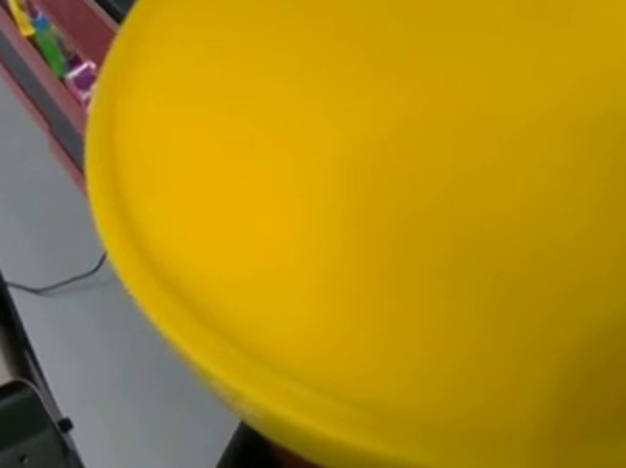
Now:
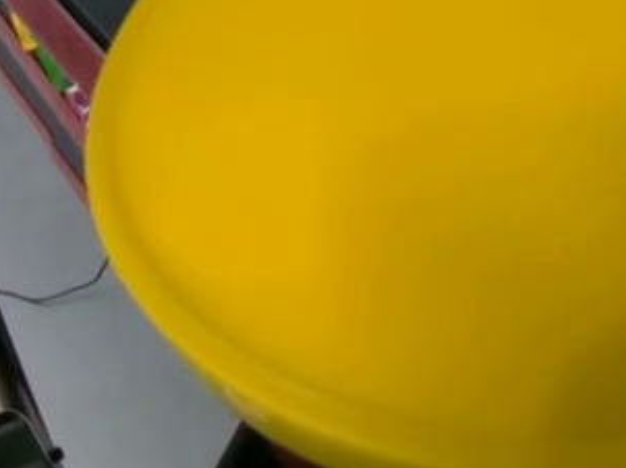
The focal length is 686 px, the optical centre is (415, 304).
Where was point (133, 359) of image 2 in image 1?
[135, 346]
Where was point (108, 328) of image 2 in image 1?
[109, 316]
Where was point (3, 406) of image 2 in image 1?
[11, 376]
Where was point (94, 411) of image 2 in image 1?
[96, 398]
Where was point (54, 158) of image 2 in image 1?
[53, 148]
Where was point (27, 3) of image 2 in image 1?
out of view
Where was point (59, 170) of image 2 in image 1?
[57, 160]
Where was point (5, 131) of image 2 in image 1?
[2, 121]
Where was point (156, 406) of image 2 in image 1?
[158, 393]
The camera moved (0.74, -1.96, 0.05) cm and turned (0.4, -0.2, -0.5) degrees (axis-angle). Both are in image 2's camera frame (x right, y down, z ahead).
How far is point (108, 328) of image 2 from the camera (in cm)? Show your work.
Same point in image 1: (109, 316)
Lens distortion: small
Corrected for the turn = (109, 316) rotated by (-0.4, 0.2, 0.5) degrees = (112, 318)
Parallax in y = 318 - 328 = -10 px
Pixels from centre = 318 - 304 = 14 px
Depth = (focal length * move down - pixels from centre * move ahead) / parallax = (686 * (-1.96) - 14 * 0.05) / (-10) = (-1344.56 - 0.7) / (-10) = -1345.26 / (-10) = 134.5 cm
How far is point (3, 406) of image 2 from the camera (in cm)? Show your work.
Same point in image 1: (11, 376)
Lens distortion: small
Corrected for the turn = (11, 376) rotated by (-0.4, 0.2, 0.5) degrees = (13, 377)
Parallax in y = 377 - 406 = -29 px
Pixels from centre = 377 - 304 = 73 px
Depth = (focal length * move down - pixels from centre * move ahead) / parallax = (686 * (-1.96) - 73 * 0.05) / (-29) = (-1344.56 - 3.65) / (-29) = -1348.21 / (-29) = 46.5 cm
